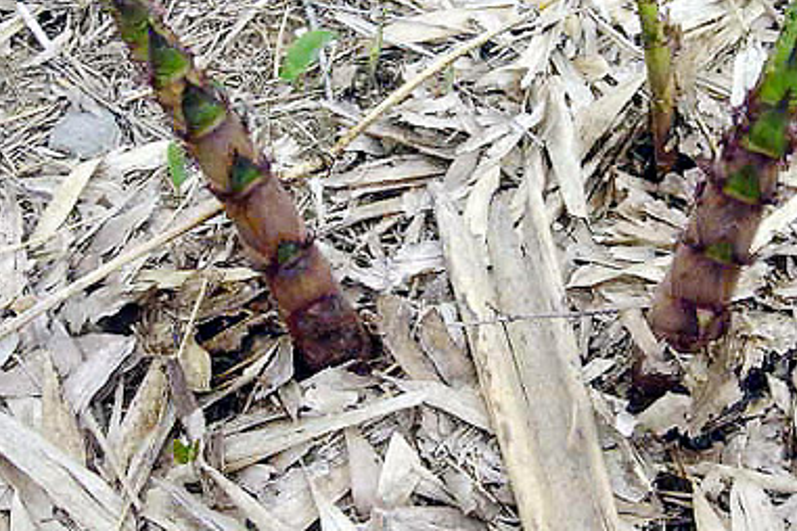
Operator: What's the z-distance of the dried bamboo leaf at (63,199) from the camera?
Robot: 1.53 m.
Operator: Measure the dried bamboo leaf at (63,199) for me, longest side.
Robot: 0.09 m.
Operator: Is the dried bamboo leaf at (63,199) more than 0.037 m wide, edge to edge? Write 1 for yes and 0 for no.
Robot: 0
